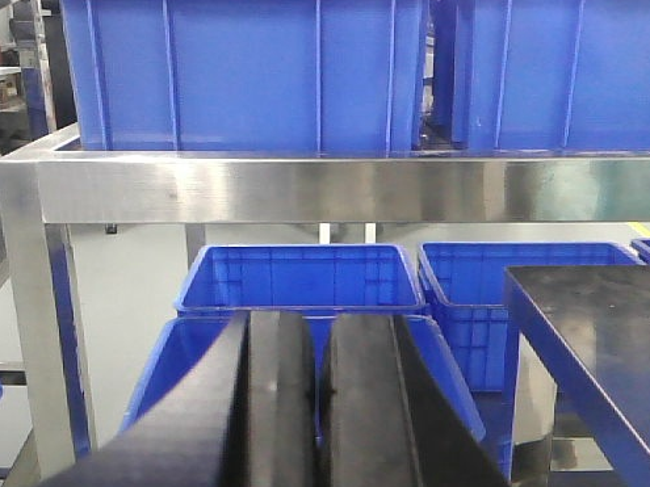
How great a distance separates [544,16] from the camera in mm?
585

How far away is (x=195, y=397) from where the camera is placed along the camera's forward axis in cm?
8.9

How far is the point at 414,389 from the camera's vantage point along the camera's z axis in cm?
9.5

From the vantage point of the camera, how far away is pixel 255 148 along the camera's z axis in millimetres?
608

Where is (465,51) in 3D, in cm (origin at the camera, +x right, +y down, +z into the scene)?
(13.1, -18.0, 60.8)

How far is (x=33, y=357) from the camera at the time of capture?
0.61 meters

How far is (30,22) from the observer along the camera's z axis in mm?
1061

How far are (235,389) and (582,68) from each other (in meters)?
0.60

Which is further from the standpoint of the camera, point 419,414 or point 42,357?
point 42,357

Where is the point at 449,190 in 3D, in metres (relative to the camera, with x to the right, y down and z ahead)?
(0.110, -0.047, 0.577)

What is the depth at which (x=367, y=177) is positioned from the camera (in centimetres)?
57.0

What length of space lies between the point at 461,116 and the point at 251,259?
0.77m

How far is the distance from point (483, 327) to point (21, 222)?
76.6cm

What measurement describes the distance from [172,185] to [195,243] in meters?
0.81

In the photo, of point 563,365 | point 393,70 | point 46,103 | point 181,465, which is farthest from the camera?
point 46,103

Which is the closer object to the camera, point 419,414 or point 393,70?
point 419,414

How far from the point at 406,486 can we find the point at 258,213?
511mm

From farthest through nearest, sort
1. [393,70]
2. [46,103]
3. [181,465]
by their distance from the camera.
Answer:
[46,103] > [393,70] > [181,465]

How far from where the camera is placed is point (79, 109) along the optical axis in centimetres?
59.2

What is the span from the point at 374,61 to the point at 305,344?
503mm

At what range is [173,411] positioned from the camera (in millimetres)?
86

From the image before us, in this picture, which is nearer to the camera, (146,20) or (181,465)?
(181,465)

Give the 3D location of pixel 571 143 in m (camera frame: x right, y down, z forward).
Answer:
(0.238, -0.097, 0.637)
